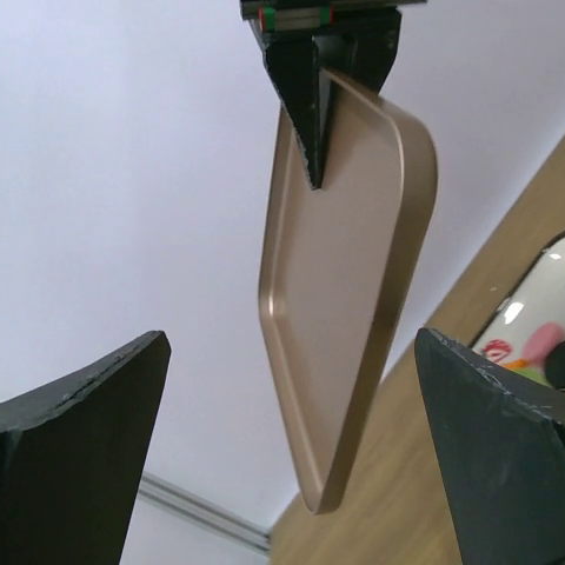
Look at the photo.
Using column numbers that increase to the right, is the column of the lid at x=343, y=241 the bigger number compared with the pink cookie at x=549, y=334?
No.
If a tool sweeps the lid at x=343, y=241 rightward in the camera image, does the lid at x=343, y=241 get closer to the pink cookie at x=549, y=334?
Yes.
